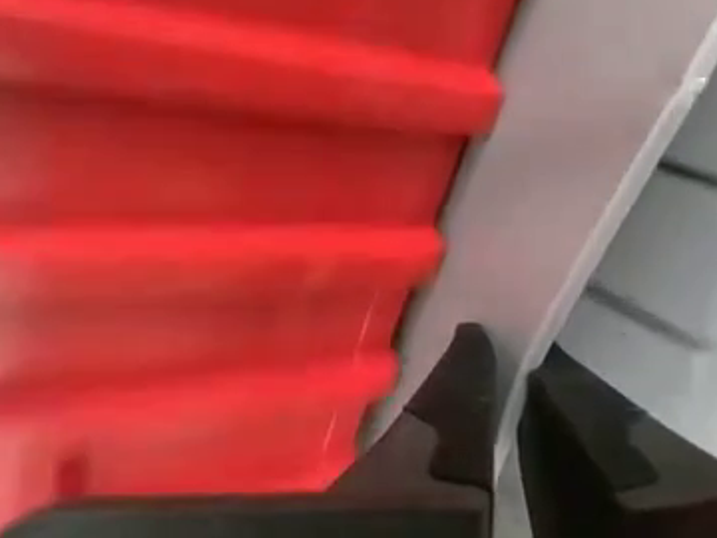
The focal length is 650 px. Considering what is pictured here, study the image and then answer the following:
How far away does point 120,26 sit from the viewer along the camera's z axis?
0.080 m

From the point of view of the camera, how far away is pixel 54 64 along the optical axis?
80mm

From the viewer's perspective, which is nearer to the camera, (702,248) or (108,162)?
(108,162)

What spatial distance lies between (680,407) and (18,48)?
13.4 centimetres

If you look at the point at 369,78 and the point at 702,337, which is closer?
the point at 369,78

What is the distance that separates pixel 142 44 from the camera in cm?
8.1

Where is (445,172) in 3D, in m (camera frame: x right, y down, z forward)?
(0.015, -0.017, 0.112)

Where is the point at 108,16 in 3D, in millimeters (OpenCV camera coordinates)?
(-29, -30, 80)

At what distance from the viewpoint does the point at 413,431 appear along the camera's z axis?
71mm

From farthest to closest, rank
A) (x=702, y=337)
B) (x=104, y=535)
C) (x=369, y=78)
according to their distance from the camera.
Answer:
(x=702, y=337)
(x=369, y=78)
(x=104, y=535)

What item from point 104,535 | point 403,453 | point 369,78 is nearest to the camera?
point 104,535

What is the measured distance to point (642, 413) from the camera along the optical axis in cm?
7.2

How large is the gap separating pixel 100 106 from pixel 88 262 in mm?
21

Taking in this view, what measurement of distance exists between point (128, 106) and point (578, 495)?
7.1 centimetres

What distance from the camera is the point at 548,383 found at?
0.269 feet

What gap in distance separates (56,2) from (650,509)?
8.2cm

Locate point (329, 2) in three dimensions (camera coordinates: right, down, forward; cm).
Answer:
(-0.4, -3.7, 9.0)

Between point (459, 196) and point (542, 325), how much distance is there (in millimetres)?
29

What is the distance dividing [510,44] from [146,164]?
5.9 centimetres

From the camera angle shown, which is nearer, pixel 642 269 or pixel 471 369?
pixel 471 369

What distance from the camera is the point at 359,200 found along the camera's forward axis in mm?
108

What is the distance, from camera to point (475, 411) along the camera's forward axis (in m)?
0.075

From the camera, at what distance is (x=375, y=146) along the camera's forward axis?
10.3 centimetres
